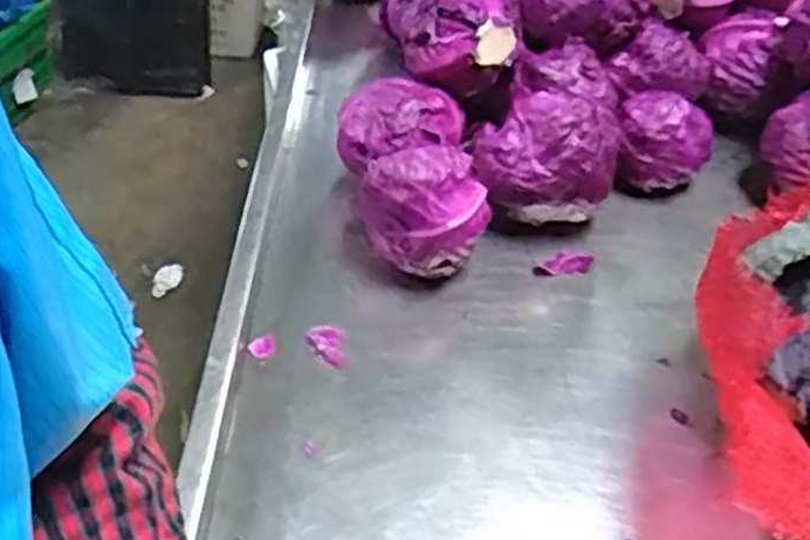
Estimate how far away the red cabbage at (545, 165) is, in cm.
84.0
